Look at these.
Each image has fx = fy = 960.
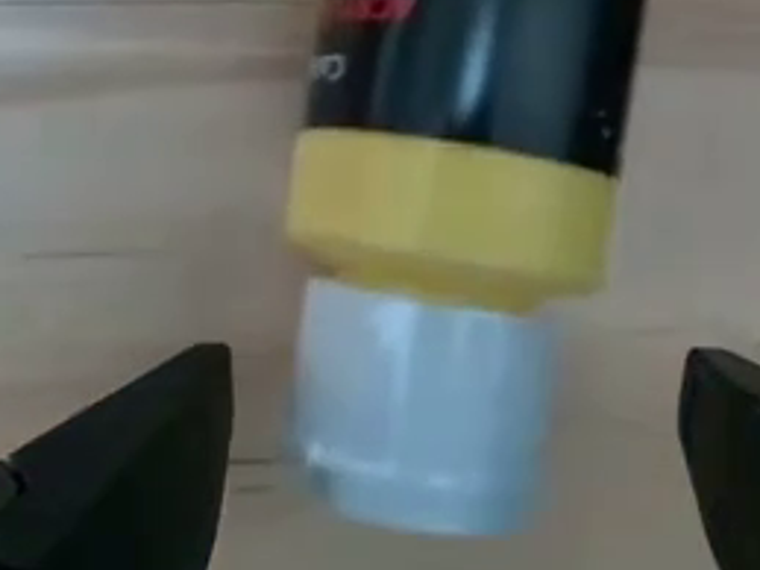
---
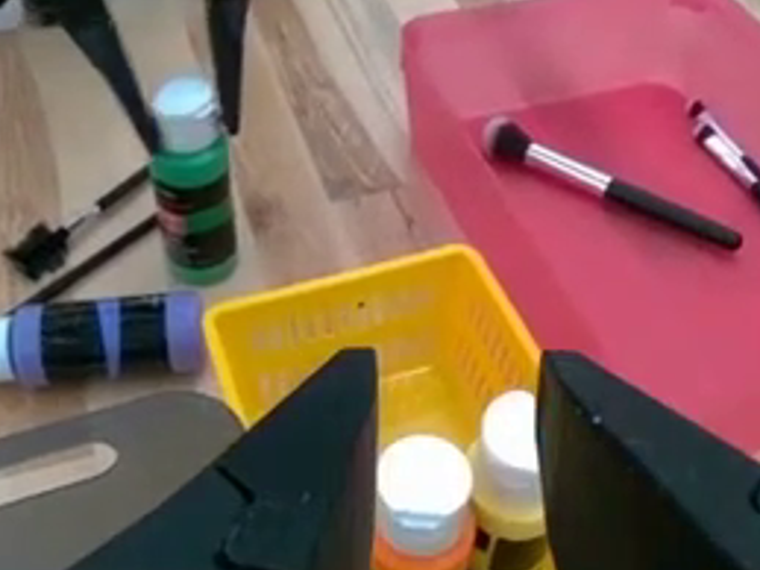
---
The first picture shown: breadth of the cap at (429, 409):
2.5 centimeters
